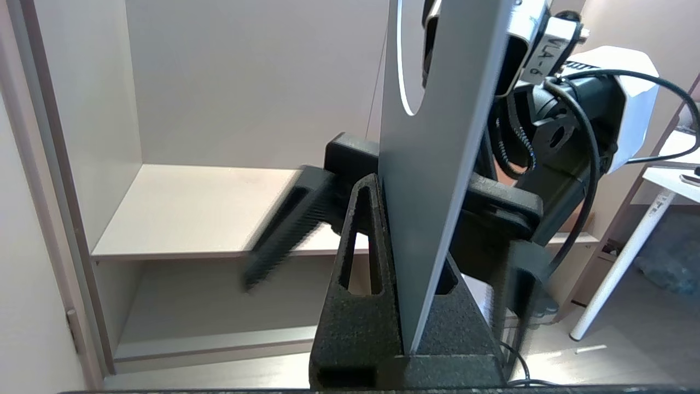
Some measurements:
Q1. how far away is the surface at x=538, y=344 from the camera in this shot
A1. Roughly 48.2 inches.

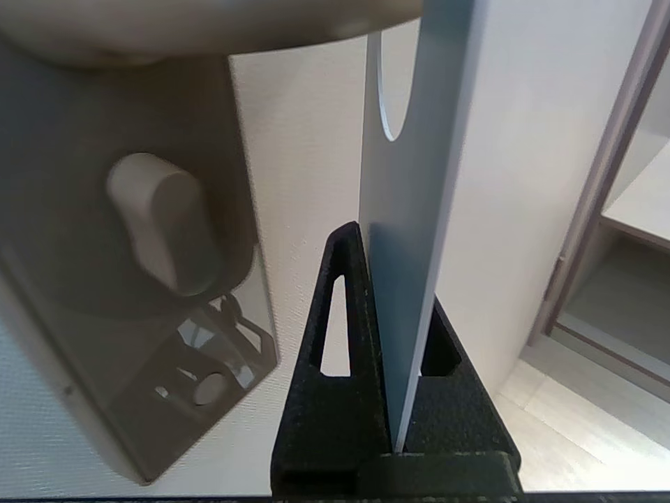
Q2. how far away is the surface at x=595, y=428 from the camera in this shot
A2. Roughly 39.6 inches.

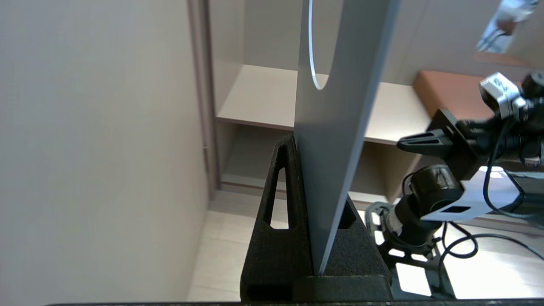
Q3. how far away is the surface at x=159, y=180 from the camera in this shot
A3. Roughly 23.9 inches.

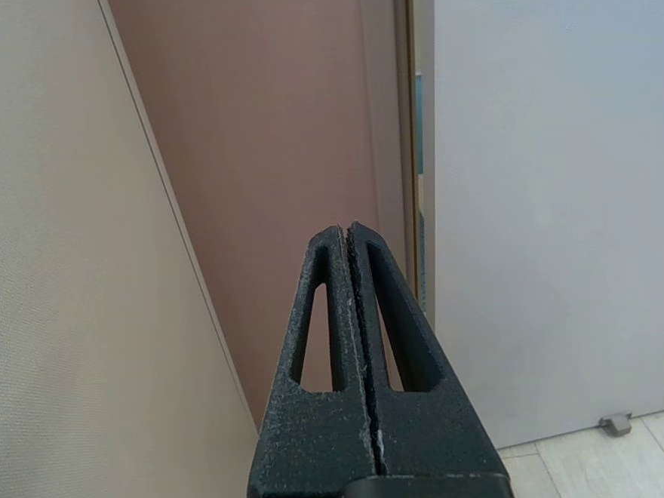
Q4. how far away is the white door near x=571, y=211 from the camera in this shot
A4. Roughly 23.5 inches.

